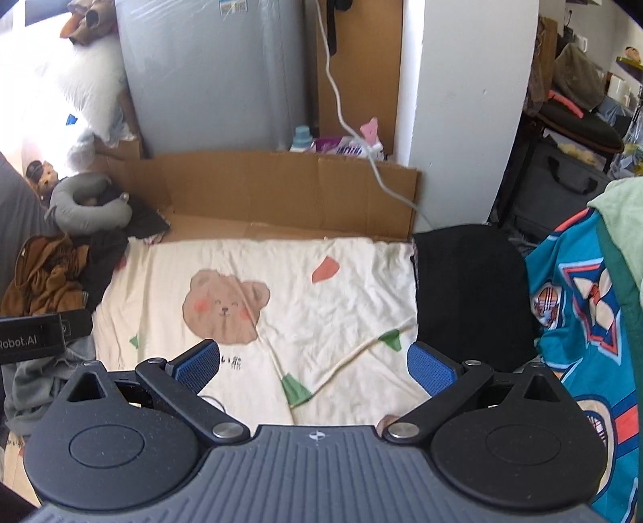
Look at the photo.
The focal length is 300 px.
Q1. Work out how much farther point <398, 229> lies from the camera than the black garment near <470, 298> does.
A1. 20.1 cm

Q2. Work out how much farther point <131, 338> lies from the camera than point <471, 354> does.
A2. 7.7 cm

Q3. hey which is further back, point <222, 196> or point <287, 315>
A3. Point <222, 196>

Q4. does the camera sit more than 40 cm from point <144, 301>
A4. Yes

